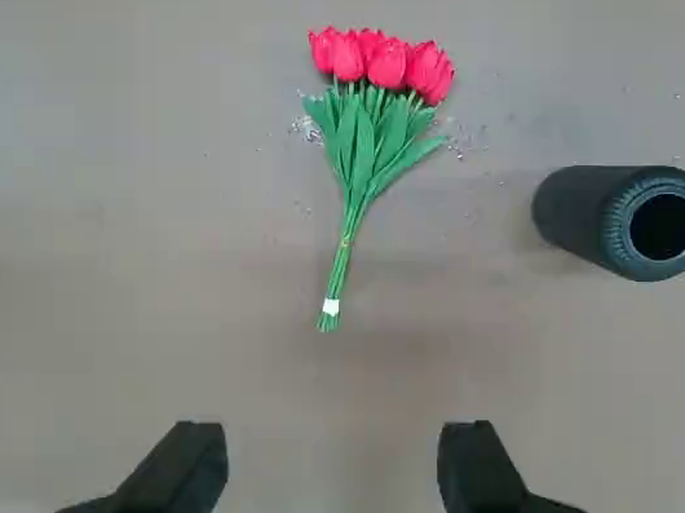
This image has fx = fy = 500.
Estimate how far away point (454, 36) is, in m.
0.543
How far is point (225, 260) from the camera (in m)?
0.602
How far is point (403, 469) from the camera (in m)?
0.662
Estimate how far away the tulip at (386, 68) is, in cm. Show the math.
True size ≈ 4.9 cm
Endpoints: (386, 40), (386, 87)
Size in the image = 87 − 40 = 47 px
Distance from the camera = focal length × true size / size in the image = 500 × 4.9 / 47 = 52.1 cm
